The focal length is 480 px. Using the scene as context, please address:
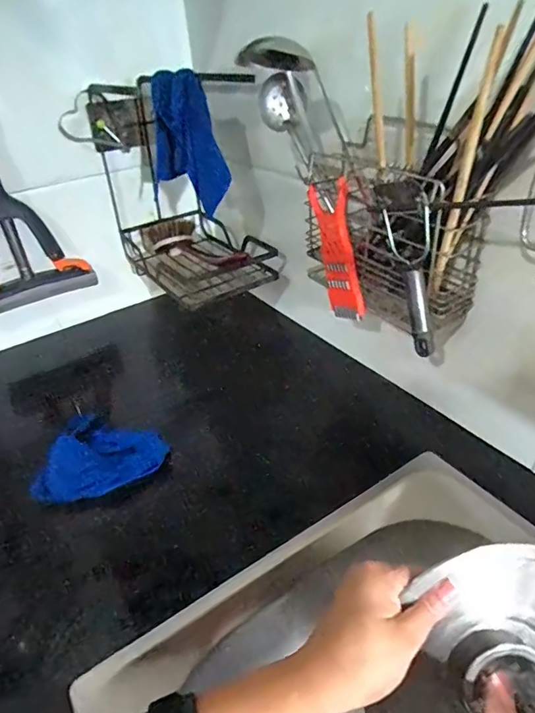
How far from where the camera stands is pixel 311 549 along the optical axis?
0.443 metres

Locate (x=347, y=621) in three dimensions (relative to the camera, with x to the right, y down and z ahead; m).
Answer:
(0.051, 0.167, 0.301)

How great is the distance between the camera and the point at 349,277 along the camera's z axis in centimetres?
51.0

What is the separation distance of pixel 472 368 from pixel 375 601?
0.299 meters

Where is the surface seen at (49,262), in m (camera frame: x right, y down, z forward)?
(-0.341, -0.147, 0.746)

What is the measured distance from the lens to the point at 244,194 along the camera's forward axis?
33.21 inches

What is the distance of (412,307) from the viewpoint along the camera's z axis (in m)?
0.443

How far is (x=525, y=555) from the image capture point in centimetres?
31.8

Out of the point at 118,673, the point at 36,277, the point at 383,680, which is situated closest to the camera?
the point at 383,680

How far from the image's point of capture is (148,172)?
0.772m

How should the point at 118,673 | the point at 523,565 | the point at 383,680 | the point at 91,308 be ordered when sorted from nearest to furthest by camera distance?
1. the point at 383,680
2. the point at 523,565
3. the point at 118,673
4. the point at 91,308

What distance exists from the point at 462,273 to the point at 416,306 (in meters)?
0.070

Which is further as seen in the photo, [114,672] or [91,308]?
[91,308]

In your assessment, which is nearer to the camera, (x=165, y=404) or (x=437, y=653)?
(x=437, y=653)

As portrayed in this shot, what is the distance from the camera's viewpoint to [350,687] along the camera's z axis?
288 millimetres

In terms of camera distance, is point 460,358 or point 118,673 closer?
point 118,673

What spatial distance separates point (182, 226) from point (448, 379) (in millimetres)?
488

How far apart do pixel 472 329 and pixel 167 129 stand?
44.1 centimetres

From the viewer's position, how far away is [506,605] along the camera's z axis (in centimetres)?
33.2

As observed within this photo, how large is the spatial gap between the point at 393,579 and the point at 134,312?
692 millimetres

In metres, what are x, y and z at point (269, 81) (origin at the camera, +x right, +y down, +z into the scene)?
(0.002, -0.297, 0.514)

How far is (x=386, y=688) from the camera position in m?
0.291

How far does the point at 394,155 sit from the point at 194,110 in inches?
10.45
